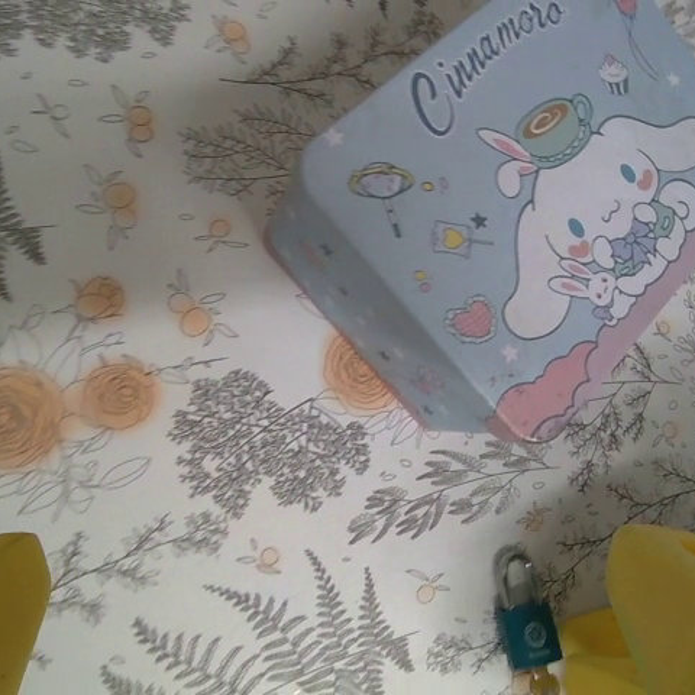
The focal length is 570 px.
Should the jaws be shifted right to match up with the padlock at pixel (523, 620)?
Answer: yes
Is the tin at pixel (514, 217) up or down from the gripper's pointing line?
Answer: It's up in the gripper's frame.
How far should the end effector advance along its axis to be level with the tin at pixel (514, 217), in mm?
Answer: 127 mm from the fingertips.
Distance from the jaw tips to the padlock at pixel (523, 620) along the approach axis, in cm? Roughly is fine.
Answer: That'd be 10 cm.
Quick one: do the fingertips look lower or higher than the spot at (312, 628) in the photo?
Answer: In the photo, the fingertips appear higher than the spot at (312, 628).
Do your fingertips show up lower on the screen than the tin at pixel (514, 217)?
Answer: Yes.
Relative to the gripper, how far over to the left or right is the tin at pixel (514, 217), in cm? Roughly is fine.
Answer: About 7 cm to the right.
